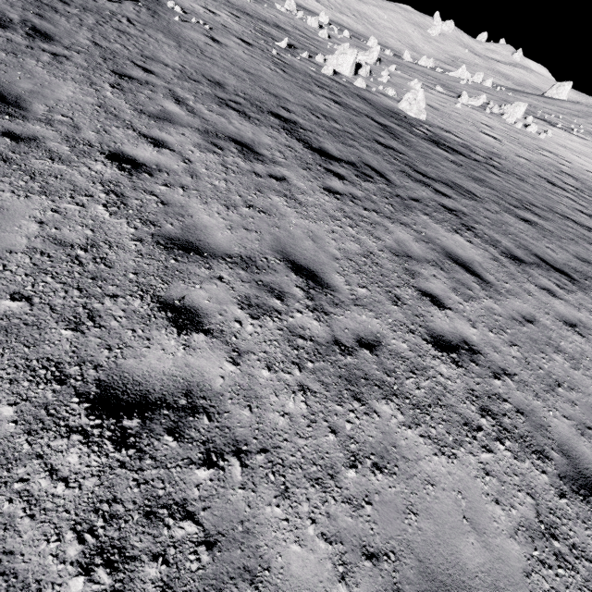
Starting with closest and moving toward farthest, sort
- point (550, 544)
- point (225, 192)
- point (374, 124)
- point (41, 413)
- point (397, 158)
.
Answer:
point (41, 413)
point (550, 544)
point (225, 192)
point (397, 158)
point (374, 124)

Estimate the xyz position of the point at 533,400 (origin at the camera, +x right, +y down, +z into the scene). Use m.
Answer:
(3.42, 1.50, 4.26)

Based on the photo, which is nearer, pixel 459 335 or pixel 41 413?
pixel 41 413

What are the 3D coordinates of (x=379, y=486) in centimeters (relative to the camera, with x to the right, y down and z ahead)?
(77, 175, 273)

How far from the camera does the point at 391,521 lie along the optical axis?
101 inches

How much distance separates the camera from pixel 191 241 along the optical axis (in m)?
4.06

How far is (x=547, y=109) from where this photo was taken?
3416 cm

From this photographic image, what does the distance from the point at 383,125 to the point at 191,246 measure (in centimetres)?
1261

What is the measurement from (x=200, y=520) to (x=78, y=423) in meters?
1.19

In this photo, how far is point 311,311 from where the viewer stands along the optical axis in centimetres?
394

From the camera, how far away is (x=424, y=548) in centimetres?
251

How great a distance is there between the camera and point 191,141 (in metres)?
6.03

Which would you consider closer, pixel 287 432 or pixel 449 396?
pixel 287 432

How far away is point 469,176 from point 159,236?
12801 mm

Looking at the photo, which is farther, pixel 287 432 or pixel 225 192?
pixel 225 192

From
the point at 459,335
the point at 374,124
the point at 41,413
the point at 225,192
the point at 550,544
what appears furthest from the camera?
the point at 374,124

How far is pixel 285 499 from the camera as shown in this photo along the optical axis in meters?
2.41

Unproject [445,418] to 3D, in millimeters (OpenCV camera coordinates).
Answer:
(1769, 1452, 3506)

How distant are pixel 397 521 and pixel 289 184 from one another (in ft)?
18.8

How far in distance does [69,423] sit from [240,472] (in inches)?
53.9

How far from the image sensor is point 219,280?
3.76 m

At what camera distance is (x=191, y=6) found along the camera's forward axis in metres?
16.8

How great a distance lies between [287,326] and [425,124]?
17916 mm
